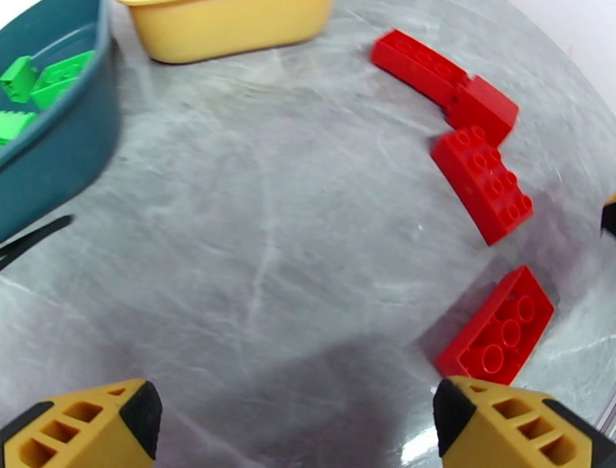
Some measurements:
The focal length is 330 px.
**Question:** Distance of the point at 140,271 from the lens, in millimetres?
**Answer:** 135 millimetres

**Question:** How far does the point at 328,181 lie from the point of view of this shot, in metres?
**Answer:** 0.160 metres

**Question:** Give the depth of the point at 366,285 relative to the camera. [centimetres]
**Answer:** 14.2 centimetres

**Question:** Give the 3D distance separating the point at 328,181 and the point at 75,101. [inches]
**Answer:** 5.0 inches

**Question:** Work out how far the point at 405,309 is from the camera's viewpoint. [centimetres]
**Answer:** 13.9 centimetres

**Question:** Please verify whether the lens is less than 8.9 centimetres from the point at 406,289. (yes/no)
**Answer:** no

